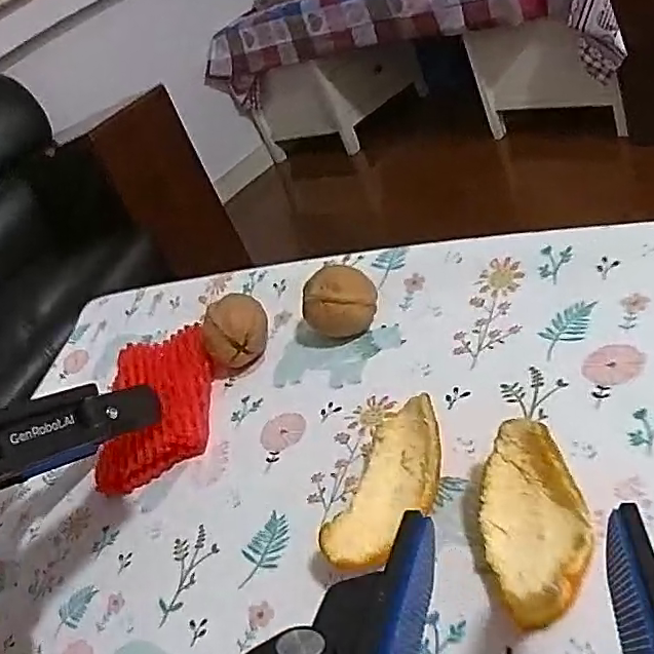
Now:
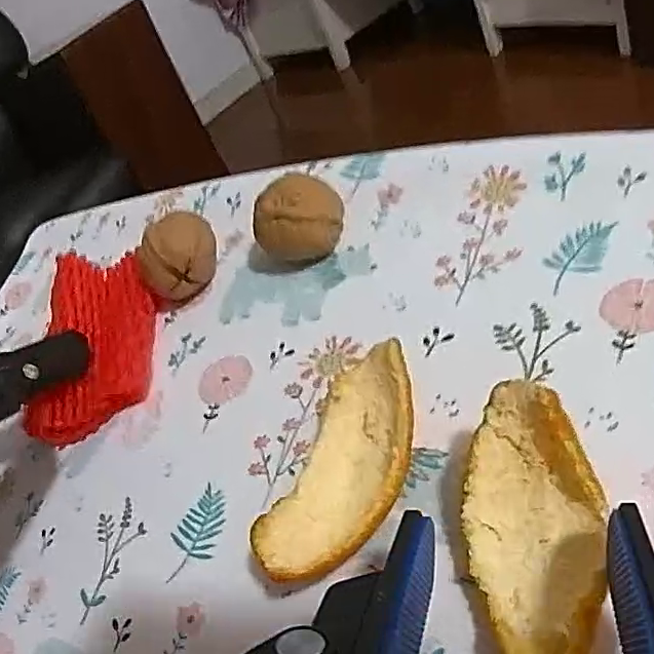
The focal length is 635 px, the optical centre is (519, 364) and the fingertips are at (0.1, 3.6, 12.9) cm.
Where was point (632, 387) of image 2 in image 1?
[607, 425]
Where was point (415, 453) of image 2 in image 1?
[442, 480]
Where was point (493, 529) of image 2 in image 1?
[502, 529]
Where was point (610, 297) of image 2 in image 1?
[591, 359]
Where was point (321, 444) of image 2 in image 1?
[368, 476]
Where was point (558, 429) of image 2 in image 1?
[548, 452]
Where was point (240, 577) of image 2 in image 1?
[303, 579]
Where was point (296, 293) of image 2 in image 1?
[339, 362]
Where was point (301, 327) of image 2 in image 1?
[345, 389]
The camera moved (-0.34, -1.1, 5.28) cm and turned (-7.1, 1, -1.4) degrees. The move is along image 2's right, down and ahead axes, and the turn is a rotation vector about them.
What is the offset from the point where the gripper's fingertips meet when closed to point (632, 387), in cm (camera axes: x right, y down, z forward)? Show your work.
Same point in image 1: (607, 425)
Lens distortion: small
Without the rotation = (607, 425) rotated by (7.1, -1, 1.4) degrees = (595, 348)
Parallax in y = 348 - 387 = -39 px
Pixels from centre = 348 - 364 = -16 px
Depth = (focal length * move down - pixels from centre * move ahead) / parallax = (635 * (-1.1) - (-16) * 5.28) / (-39) = (-698.5 - (-84.48)) / (-39) = -614.02 / (-39) = 15.7 cm
Right of the camera = (x - centre x) * depth / focal length = (632 - 519) * 15.7 / 635 = 2.8 cm
Down from the camera = (y - centre y) * depth / focal length = (387 - 364) * 15.7 / 635 = 0.6 cm
Offset = (right, down, depth) - fingertips = (2.8, 0.6, 15.7) - (0.1, 3.6, 12.9) = (2.7, -3.0, 2.8) cm
Between the fingers? no
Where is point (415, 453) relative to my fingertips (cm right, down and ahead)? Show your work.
Same point in image 1: (442, 480)
Lens distortion: small
Without the rotation = (442, 480) rotated by (7.1, -1, 1.4) degrees = (430, 398)
Parallax in y = 398 - 453 = -55 px
Pixels from centre = 398 - 364 = 34 px
Depth = (focal length * move down - pixels from centre * move ahead) / parallax = (635 * (-1.1) - 34 * 5.28) / (-55) = (-698.5 - 179.52) / (-55) = -878.02 / (-55) = 16.0 cm
Right of the camera = (x - centre x) * depth / focal length = (415 - 519) * 16.0 / 635 = -2.6 cm
Down from the camera = (y - centre y) * depth / focal length = (453 - 364) * 16.0 / 635 = 2.2 cm
Offset = (right, down, depth) - fingertips = (-2.6, 2.2, 16.0) - (0.1, 3.6, 12.9) = (-2.7, -1.4, 3.1) cm
Between the fingers? no
